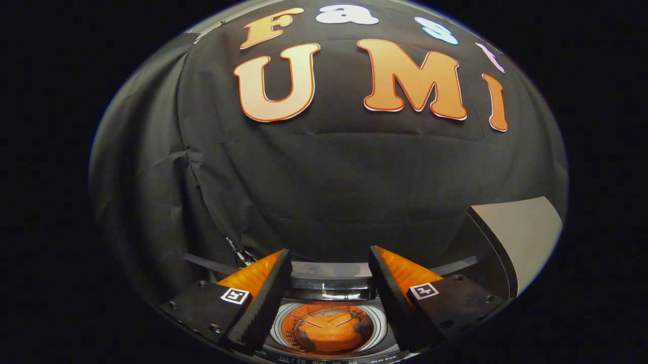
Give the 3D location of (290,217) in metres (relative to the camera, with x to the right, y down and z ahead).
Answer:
(-0.161, 0.160, 0.662)

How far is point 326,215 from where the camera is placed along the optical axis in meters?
0.630

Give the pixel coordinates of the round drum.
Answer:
(280,331)

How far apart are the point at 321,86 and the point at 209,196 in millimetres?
659

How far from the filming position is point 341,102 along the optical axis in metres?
0.424

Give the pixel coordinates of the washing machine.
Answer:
(329, 286)

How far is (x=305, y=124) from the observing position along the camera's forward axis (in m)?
0.473

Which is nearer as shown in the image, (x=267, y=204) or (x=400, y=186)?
(x=400, y=186)

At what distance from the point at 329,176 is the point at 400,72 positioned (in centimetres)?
47.3

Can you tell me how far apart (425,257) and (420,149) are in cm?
69.2

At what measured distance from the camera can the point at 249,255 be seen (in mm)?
763

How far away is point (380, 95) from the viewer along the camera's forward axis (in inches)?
15.46

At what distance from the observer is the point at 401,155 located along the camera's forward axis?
1.573ft

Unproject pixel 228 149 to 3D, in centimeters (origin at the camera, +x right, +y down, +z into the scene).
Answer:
(-40.3, -16.0, 55.0)

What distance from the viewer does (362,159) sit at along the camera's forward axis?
0.505 metres

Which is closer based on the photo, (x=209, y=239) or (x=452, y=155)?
(x=452, y=155)

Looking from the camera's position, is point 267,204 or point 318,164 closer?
point 318,164

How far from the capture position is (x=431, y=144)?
44.3cm

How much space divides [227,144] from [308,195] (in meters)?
0.405
